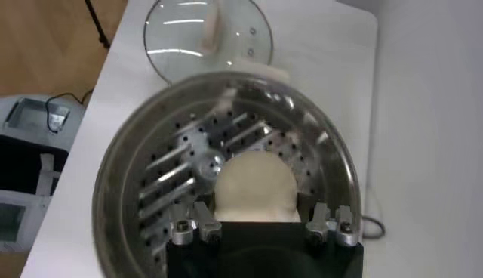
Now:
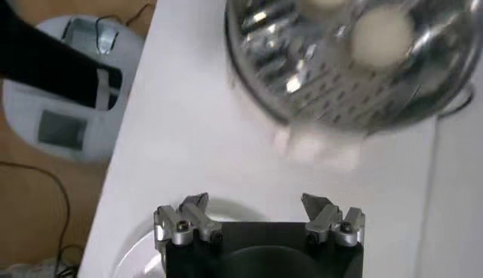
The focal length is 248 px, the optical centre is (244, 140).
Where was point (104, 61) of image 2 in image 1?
[51, 142]
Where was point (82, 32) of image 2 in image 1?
[33, 109]
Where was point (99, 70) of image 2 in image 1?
[43, 155]
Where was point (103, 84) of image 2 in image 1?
[46, 170]
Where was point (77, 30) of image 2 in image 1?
[27, 107]
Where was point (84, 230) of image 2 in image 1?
out of view
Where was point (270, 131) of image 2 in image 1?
hidden
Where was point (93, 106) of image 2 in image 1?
[34, 193]
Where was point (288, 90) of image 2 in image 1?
hidden
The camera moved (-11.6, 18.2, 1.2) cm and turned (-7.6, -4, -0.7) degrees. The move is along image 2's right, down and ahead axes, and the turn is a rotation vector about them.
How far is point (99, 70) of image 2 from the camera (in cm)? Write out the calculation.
Same point in image 1: (43, 155)
Lens distortion: small
Without the rotation = (43, 155) rotated by (7.6, 4, 0.7) degrees = (70, 120)
Disparity in y = 120 - 70 = 50 px
Pixels from centre = 120 - 140 = -20 px
Depth = (focal length * move down - pixels from centre * move ahead) / disparity = (248 * 18.2 - (-20) * 1.2) / 50 = (4513.6 - (-24)) / 50 = 4537.6 / 50 = 90.8 cm
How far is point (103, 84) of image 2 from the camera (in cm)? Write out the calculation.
Same point in image 1: (46, 170)
Lens distortion: small
Without the rotation = (46, 170) rotated by (7.6, 4, 0.7) degrees = (74, 134)
Disparity in y = 134 - 84 = 50 px
Pixels from centre = 134 - 140 = -6 px
Depth = (focal length * move down - pixels from centre * move ahead) / disparity = (248 * 18.2 - (-6) * 1.2) / 50 = (4513.6 - (-7.2)) / 50 = 4520.8 / 50 = 90.4 cm
